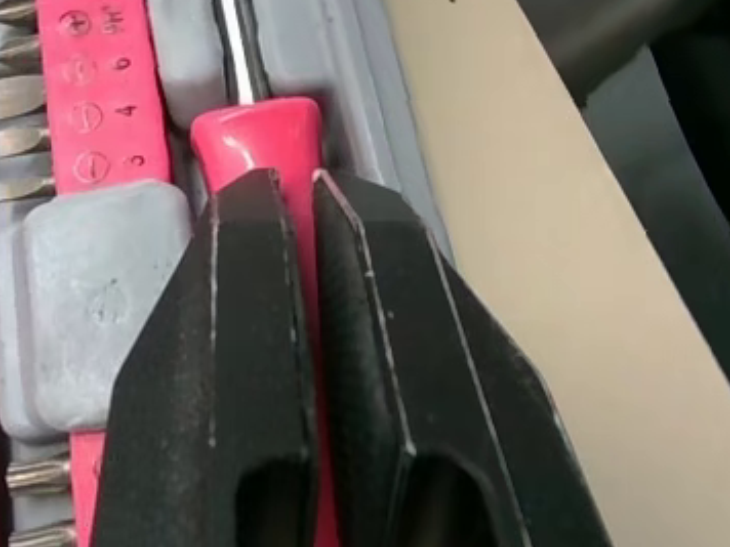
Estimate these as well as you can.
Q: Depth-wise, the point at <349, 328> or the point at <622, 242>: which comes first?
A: That's the point at <349, 328>.
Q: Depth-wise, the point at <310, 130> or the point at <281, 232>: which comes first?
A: That's the point at <281, 232>.
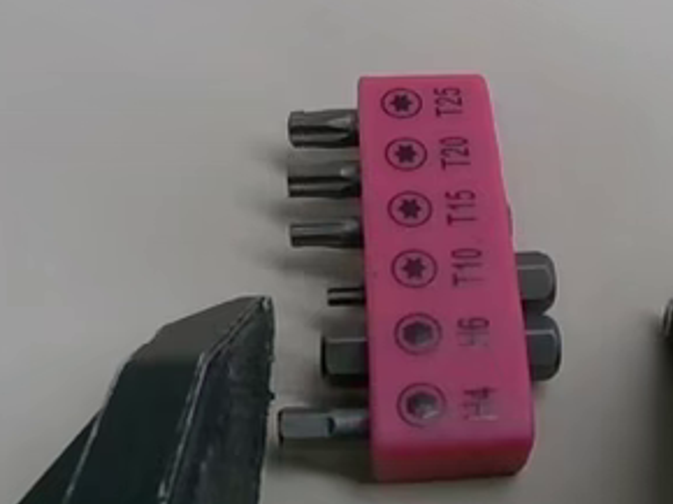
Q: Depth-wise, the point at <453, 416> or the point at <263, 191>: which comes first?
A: That's the point at <453, 416>.
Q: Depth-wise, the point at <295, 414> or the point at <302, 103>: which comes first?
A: That's the point at <295, 414>.
